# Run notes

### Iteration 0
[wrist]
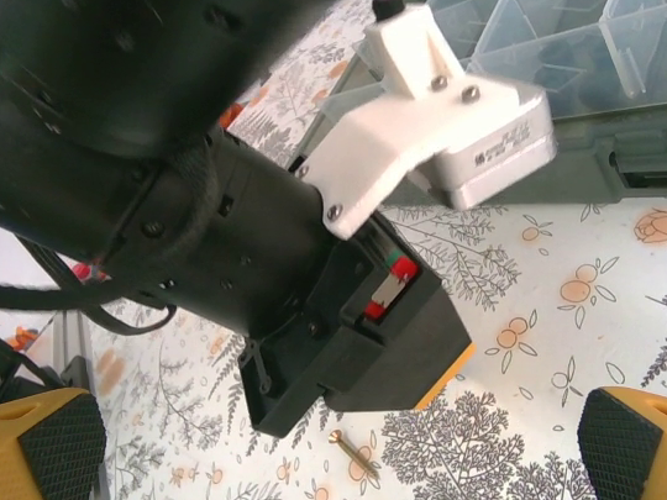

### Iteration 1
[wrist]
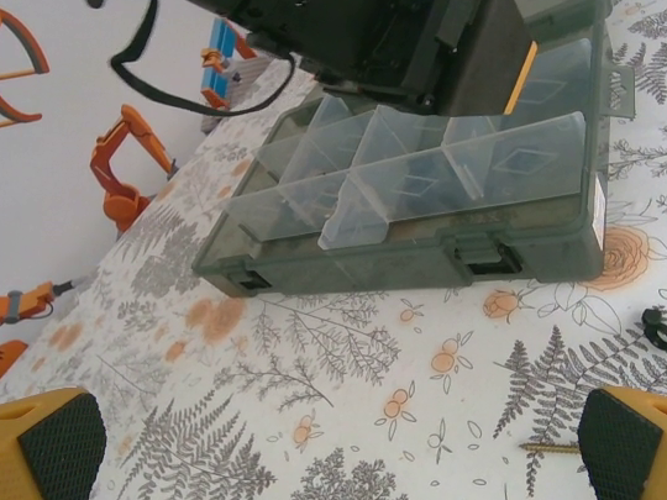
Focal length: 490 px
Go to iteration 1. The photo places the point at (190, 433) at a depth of thirty-five centimetres.
